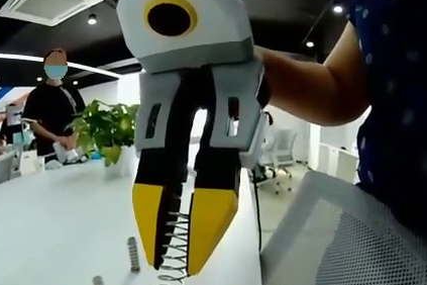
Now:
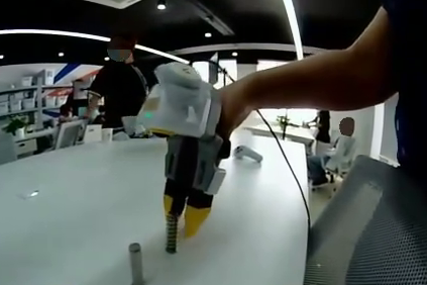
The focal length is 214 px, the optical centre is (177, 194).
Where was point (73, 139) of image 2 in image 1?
[7, 173]
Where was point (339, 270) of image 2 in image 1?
out of view
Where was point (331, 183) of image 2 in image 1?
[273, 178]
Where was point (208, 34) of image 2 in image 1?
hidden
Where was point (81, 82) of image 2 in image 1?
[14, 106]
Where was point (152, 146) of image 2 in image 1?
[86, 171]
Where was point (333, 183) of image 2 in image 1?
[275, 178]
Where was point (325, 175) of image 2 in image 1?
[265, 172]
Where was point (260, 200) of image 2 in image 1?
hidden
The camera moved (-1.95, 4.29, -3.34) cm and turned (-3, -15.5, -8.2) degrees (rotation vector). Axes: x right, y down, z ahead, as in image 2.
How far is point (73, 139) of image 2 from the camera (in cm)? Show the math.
Same point in image 1: (7, 173)
Lens distortion: too large to triangulate
Depth by eye: about 135.2 cm
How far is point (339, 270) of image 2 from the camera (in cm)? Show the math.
Same point in image 1: out of view, so can't triangulate
Depth by eye: about 19.5 cm
